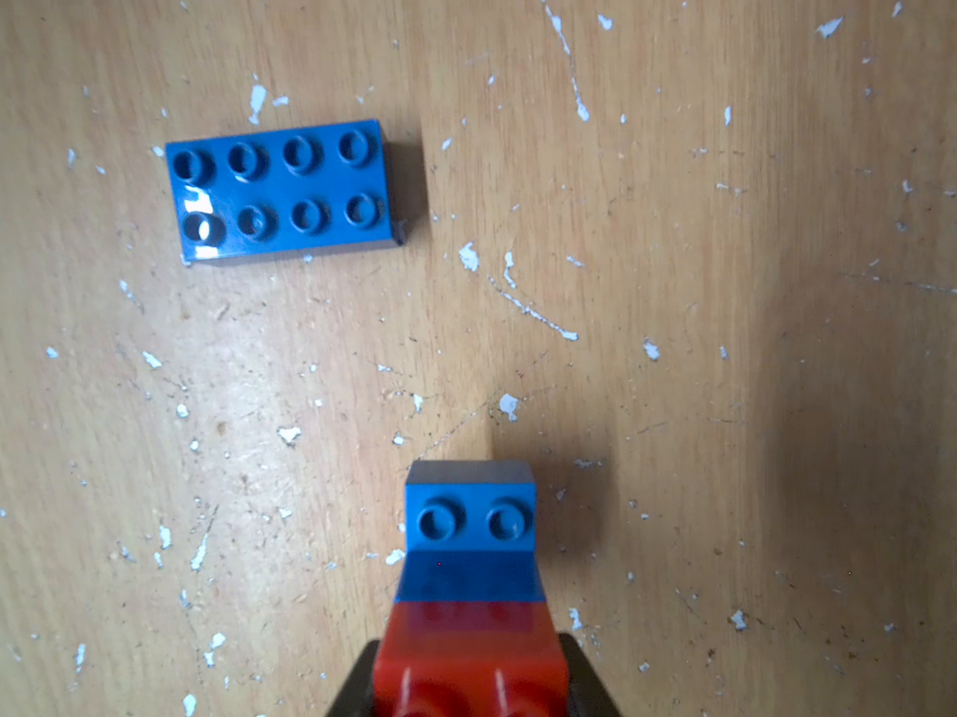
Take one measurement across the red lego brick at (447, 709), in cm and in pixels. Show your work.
Real size ~ 3.1 cm
Opposite edges: (376, 709), (566, 709)
Size in pixels = 566 - 376 = 190 px
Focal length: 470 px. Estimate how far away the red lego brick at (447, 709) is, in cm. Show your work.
Distance from the camera = focal length * real size / size in pixels = 470 * 3.1 / 190 = 7.7 cm
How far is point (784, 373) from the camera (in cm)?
16.1
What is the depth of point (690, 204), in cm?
15.2
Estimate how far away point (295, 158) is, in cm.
13.4
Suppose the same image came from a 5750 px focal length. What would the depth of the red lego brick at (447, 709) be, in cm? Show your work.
Distance from the camera = focal length * real size / size in pixels = 5750 * 3.1 / 190 = 93.8 cm
